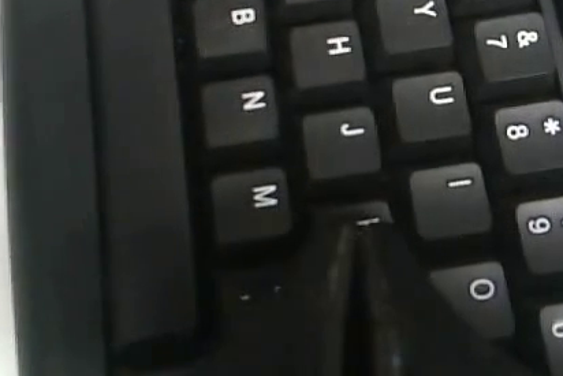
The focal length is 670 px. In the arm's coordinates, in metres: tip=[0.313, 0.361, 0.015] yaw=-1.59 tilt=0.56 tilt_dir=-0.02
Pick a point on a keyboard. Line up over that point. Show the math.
Keyboard: at (413, 23)
Going straight down, the gripper lands at: (354, 306)
Offset right in the image ≈ 0.011 m
Offset up in the image ≈ 0.057 m
Image right, in the arm's axes = (cos(yaw), sin(yaw)) = (cos(-1.59), sin(-1.59)) = (-0.019, -1.000)
Image up, in the arm's axes = (-sin(yaw), cos(yaw)) = (1.000, -0.019)
Move = offset right × image right + offset up × image up = 0.011 × (-0.019, -1.000) + 0.057 × (1.000, -0.019) = (0.057, -0.012) m
Target = tip + move = (0.313, 0.361) + (0.057, -0.012) = (0.370, 0.349) m
Length of the move = √(0.057² + (-0.012)²) = 0.058 m
Lined up before moving (within 0.02 m)? 0.058 ≥ 0.02, so no
